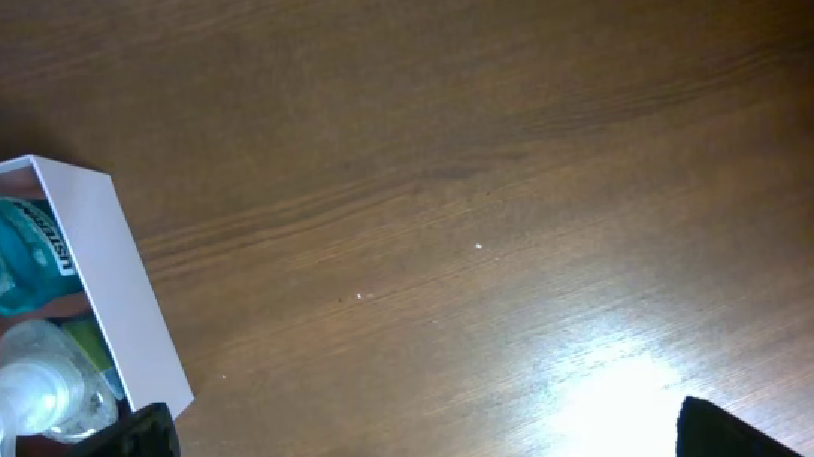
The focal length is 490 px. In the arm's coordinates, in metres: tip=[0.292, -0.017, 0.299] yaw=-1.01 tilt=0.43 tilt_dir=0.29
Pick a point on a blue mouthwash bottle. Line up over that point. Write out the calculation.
Blue mouthwash bottle: at (3, 260)
Spot straight below the gripper: (364, 289)
Error right in the picture ≈ -0.188 m
Error up in the picture ≈ 0.027 m
Picture right, in the arm's axes = (cos(yaw), sin(yaw)) = (cos(-1.01), sin(-1.01)) = (0.532, -0.847)
Picture up, in the arm's axes = (-sin(yaw), cos(yaw)) = (0.847, 0.532)
Move = error right × picture right + error up × picture up = -0.188 × (0.532, -0.847) + 0.027 × (0.847, 0.532) = (-0.077, 0.174) m
Target = tip + move = (0.292, -0.017) + (-0.077, 0.174) = (0.215, 0.157) m
Distance to move = √((-0.077)² + 0.174²) = 0.190 m
Already lined up (within 0.02 m)? 0.190 ≥ 0.02, so no
